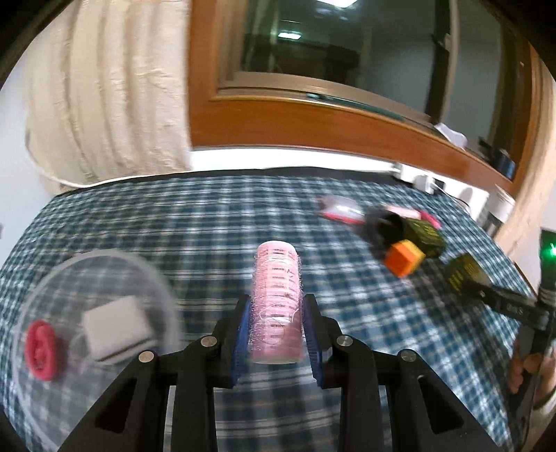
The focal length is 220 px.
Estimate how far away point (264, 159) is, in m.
0.447
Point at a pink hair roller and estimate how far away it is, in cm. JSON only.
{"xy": [275, 341], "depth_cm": 9.7}
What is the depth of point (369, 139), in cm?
44.0
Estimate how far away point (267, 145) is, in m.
0.426
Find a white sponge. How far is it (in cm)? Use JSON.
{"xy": [118, 331], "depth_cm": 12.4}
